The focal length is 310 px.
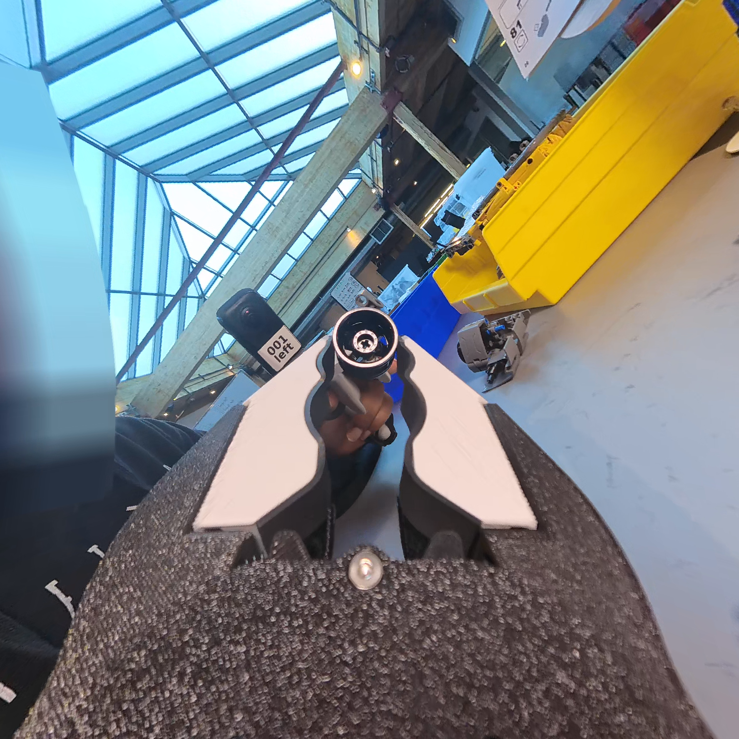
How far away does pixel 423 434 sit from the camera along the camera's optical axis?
0.083 m

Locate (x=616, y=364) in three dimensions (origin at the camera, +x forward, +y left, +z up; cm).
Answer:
(17.9, -14.2, 0.3)

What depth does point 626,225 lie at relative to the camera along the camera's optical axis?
291mm

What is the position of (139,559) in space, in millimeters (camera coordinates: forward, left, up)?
(56, 42, -35)

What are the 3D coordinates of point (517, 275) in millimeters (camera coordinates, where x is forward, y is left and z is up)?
(289, -138, 87)

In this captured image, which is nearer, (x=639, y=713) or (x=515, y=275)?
(x=639, y=713)

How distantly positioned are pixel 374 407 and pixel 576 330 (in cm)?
17.4

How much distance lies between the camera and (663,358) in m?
0.155

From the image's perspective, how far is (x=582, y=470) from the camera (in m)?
0.147

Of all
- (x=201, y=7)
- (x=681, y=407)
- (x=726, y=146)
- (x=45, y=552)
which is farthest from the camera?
(x=201, y=7)

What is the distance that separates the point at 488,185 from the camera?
3.731 m

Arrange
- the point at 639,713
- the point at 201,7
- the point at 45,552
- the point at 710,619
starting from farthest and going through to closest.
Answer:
1. the point at 201,7
2. the point at 45,552
3. the point at 710,619
4. the point at 639,713

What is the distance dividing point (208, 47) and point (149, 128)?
137.1 cm

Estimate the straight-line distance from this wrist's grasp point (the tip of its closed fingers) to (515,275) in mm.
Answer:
206

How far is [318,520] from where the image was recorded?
0.076 meters

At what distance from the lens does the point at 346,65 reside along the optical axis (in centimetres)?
468.2

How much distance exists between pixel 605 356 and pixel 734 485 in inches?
4.20

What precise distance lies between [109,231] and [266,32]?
368.9 cm

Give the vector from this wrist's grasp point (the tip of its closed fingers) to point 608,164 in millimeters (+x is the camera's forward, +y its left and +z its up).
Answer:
(125, -214, 169)

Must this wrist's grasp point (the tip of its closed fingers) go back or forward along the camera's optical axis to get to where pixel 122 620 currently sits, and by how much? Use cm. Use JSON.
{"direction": "back", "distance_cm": 10.4}

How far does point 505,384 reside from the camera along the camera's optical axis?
0.269 metres

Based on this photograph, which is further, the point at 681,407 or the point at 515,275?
the point at 515,275

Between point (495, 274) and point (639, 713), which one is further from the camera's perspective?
point (495, 274)

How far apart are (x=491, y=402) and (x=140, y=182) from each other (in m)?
6.763

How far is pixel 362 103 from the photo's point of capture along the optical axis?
15.799 feet

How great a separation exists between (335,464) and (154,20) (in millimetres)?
5701

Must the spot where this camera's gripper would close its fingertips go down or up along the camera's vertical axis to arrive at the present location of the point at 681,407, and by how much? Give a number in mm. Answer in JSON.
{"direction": "down", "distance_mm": 30}
